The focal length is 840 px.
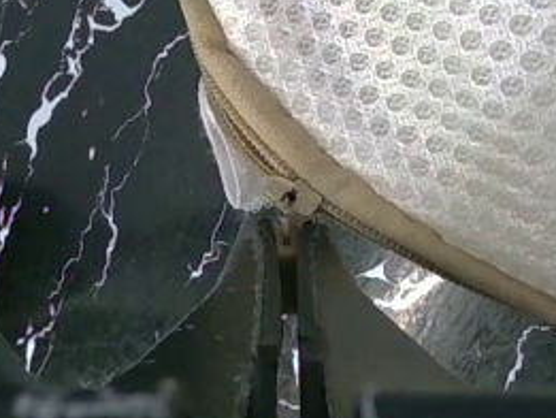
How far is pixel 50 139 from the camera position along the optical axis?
1.012 feet

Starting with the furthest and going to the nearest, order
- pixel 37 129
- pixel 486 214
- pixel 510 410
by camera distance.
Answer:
pixel 37 129
pixel 486 214
pixel 510 410

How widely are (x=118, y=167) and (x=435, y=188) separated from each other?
178 millimetres

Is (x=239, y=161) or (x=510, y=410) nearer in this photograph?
(x=510, y=410)

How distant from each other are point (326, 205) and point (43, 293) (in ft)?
0.638

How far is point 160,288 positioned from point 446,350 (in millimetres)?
100

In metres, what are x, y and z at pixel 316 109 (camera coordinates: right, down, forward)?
(0.006, -0.016, 0.135)

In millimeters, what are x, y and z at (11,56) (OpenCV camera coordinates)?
(-103, -59, 322)

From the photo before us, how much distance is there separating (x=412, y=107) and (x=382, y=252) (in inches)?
4.33

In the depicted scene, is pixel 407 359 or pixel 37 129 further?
pixel 37 129

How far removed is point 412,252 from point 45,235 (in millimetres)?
201

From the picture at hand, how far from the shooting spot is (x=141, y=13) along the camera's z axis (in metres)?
0.284

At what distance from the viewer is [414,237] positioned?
136 millimetres

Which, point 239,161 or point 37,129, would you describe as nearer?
point 239,161

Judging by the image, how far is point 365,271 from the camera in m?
0.236

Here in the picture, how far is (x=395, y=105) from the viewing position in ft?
0.422

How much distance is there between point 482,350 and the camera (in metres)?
0.217

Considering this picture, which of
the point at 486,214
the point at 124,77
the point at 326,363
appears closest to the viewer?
the point at 326,363

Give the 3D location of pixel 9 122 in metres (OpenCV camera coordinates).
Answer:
(-0.103, -0.033, 0.321)

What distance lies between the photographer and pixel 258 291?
11.0cm

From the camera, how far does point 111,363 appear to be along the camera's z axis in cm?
28.9

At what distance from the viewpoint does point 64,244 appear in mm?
303
